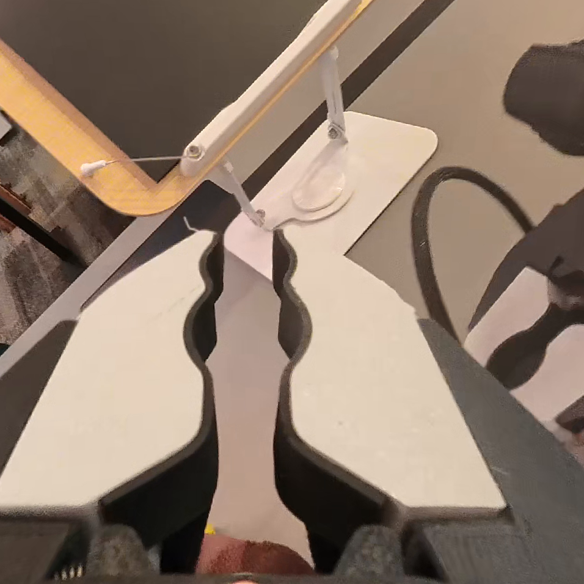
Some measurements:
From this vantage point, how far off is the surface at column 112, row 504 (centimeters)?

~6.2 cm

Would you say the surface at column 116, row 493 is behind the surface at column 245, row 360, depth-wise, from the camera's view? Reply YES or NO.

NO

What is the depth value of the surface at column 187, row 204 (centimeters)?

~66.9 cm

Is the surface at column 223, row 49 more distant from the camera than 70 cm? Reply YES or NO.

NO

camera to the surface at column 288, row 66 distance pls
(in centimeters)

~38.6 cm

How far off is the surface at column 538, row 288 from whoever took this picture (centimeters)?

~22.7 cm

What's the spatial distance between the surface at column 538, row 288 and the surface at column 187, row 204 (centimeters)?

~52.5 cm

